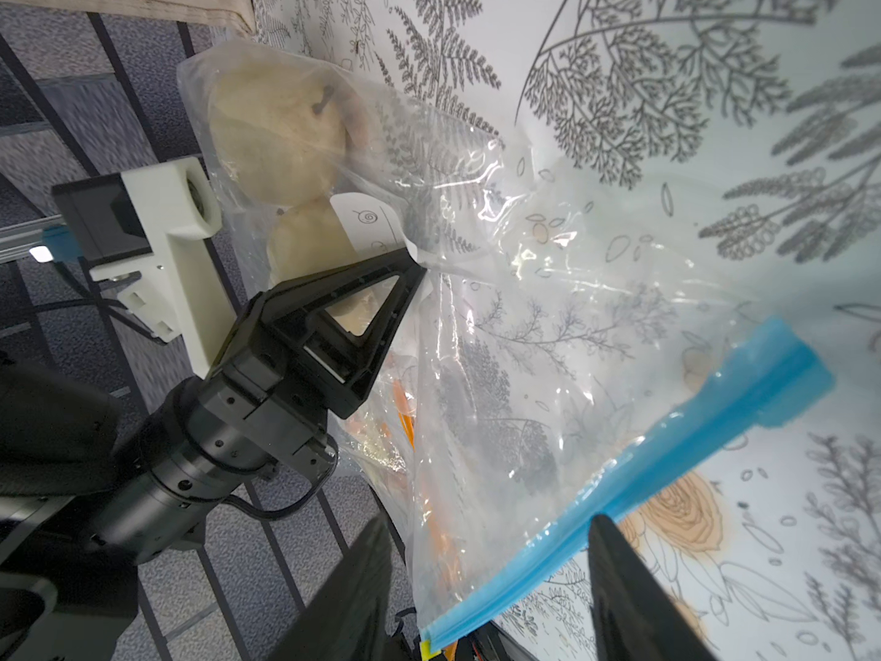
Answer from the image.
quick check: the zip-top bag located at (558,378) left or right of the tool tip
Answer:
Easy: right.
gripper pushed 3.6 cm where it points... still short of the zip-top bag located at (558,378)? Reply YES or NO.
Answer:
YES
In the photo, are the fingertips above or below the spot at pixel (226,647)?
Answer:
In the photo, the fingertips are above the spot at pixel (226,647).
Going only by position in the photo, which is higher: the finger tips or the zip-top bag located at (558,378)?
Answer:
The zip-top bag located at (558,378) is higher in the photo.
